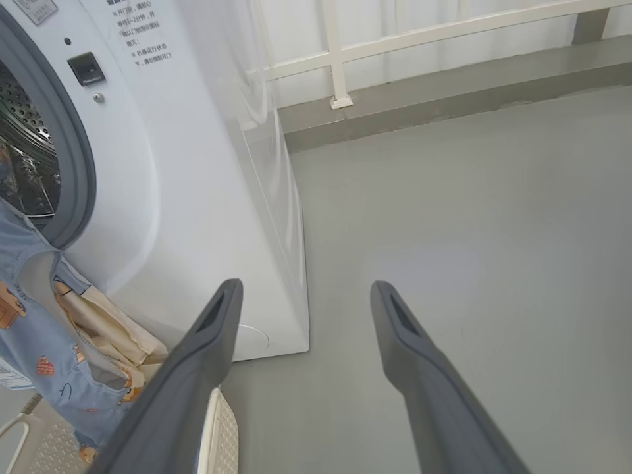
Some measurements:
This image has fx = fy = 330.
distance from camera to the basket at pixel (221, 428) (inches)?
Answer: 14 in.
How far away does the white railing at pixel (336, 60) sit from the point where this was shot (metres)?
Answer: 0.95 m.
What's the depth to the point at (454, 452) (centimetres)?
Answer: 6 cm.
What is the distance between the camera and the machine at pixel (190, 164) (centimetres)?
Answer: 28 cm.
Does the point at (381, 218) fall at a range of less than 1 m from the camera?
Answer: Yes.
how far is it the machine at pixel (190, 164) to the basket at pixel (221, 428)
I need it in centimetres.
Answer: 28 cm.
